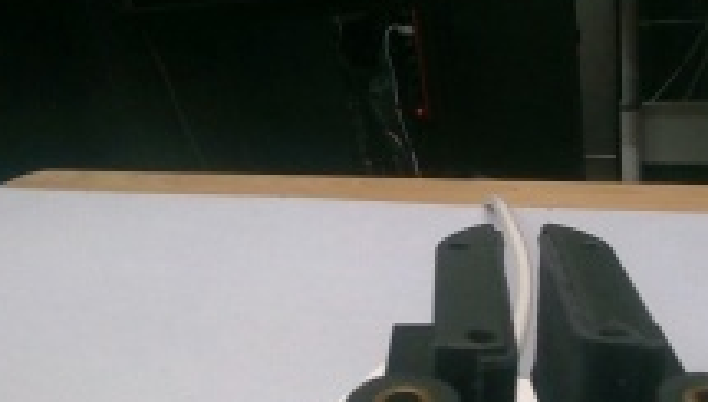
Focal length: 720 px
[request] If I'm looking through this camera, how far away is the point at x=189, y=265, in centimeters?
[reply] 45 centimeters
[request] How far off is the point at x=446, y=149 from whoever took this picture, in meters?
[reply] 2.18 meters
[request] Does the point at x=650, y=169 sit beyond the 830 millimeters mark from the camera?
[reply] Yes
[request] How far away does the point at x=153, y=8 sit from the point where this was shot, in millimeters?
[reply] 1461 millimeters
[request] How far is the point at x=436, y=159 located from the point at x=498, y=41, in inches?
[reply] 17 inches
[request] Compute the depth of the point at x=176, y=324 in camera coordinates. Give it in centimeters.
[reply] 38 centimeters
